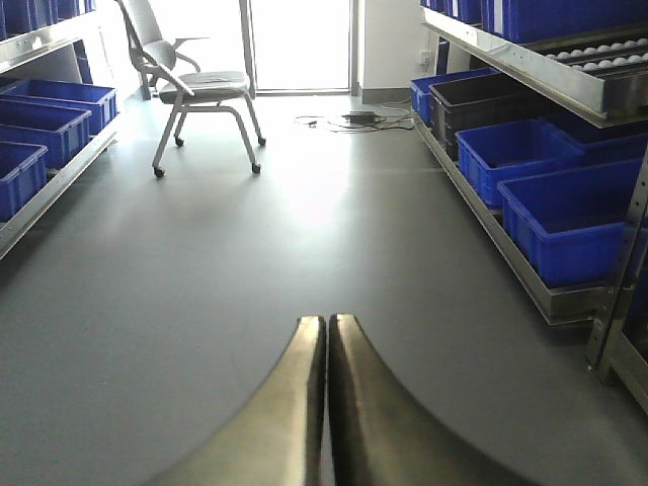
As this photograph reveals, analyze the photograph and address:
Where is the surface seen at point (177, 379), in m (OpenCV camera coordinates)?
(-0.404, 0.423, 1.408)

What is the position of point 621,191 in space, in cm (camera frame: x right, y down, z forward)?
(91.5, -11.0, 155.3)

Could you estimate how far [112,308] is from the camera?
1699mm

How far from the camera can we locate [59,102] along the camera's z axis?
2.47 meters

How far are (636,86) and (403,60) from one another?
2.76 meters

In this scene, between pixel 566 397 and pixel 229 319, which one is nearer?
pixel 566 397

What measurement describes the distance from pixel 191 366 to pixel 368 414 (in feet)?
4.84

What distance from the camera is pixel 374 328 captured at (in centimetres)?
156.1

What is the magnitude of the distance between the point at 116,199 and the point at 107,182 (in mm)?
234

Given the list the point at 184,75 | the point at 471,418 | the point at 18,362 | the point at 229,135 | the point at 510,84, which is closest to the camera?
the point at 471,418

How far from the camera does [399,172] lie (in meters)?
2.61

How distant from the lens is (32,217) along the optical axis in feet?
6.26

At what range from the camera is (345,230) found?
2.10 meters

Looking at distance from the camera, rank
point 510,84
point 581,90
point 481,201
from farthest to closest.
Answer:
1. point 510,84
2. point 481,201
3. point 581,90

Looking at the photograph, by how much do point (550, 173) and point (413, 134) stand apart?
1646 millimetres

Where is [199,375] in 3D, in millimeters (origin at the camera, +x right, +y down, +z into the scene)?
(-345, 415, 1420)

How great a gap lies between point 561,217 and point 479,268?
346mm

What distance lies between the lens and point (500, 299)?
65.05 inches

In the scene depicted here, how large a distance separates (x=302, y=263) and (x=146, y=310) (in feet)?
1.87

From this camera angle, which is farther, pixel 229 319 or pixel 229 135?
pixel 229 135

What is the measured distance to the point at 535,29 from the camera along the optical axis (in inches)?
56.66

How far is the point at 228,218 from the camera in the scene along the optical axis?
2.24 metres

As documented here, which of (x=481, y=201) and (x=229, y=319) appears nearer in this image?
(x=229, y=319)
